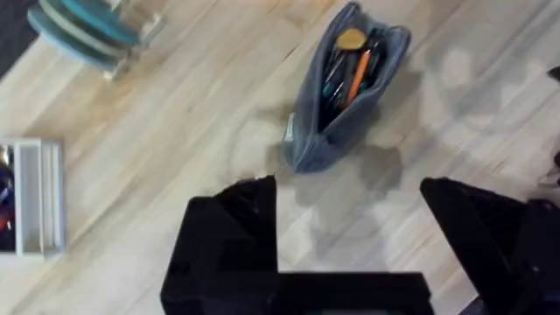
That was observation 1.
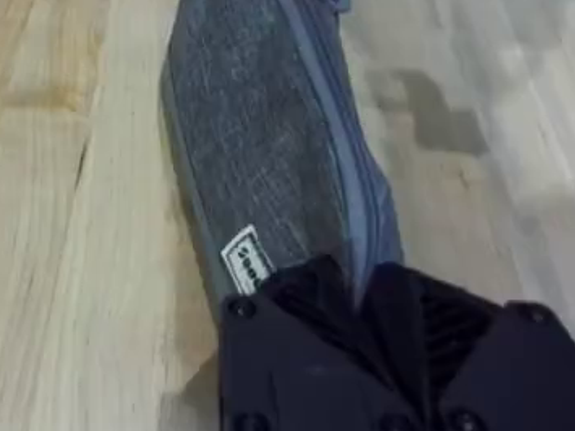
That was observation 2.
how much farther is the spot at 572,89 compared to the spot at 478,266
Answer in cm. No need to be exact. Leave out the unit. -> 11
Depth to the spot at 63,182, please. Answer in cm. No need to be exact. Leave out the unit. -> 28
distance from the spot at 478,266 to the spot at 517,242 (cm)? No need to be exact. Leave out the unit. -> 3
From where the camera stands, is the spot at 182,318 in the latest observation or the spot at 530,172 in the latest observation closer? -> spot at 182,318 in the latest observation
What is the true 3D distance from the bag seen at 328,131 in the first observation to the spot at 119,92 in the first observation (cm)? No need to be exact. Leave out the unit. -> 34
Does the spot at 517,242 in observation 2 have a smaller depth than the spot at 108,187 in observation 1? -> yes
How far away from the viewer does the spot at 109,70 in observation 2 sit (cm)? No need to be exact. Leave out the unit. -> 33
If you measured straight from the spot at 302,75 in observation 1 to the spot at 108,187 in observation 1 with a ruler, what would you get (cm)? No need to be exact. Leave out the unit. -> 35
